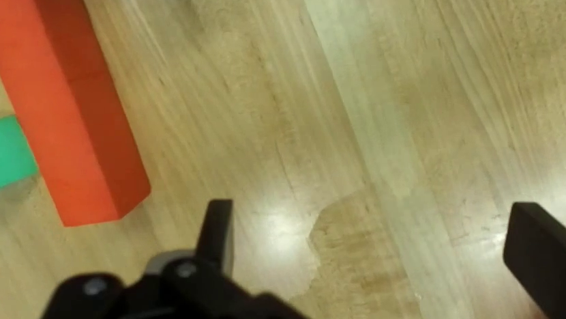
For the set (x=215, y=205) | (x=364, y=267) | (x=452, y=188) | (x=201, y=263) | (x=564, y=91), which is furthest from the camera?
(x=364, y=267)

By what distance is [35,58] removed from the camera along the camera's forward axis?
24.0 centimetres

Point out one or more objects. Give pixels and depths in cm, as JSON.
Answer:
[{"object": "red block", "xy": [46, 75], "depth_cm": 24.2}]

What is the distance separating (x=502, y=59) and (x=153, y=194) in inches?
7.94

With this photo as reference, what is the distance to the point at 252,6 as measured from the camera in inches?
9.78

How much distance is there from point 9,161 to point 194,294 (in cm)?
23.4

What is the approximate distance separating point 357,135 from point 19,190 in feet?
0.708

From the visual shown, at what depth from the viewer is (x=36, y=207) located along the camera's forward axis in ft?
1.048

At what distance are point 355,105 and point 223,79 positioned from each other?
7.1cm

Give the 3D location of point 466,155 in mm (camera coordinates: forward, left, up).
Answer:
(250, -91, 2)

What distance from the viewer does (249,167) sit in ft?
0.914

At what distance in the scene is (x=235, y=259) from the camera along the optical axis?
11.82 inches

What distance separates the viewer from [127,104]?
281mm

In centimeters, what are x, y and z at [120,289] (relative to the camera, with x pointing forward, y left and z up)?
(10.5, 3.4, -2.7)

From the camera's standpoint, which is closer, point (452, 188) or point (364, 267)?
point (452, 188)

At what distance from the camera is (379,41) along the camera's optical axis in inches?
9.49

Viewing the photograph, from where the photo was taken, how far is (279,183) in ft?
0.911

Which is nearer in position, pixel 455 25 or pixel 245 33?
pixel 455 25
